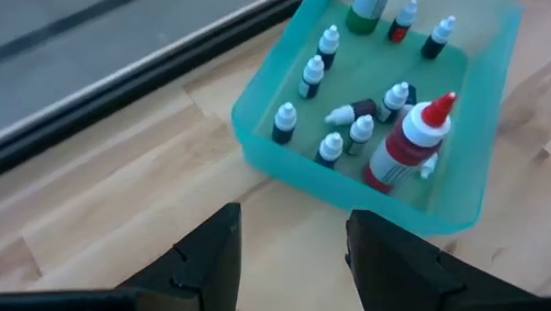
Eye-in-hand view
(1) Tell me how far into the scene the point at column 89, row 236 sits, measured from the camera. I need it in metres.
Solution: ~0.276 metres
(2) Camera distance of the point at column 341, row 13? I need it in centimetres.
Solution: ~40.7 centimetres
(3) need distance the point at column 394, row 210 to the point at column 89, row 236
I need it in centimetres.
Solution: ~23.3 centimetres
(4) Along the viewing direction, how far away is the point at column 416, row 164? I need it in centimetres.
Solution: ~25.8 centimetres
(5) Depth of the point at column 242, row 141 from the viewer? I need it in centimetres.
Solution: ~27.1 centimetres
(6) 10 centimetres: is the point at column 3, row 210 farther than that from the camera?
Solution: yes
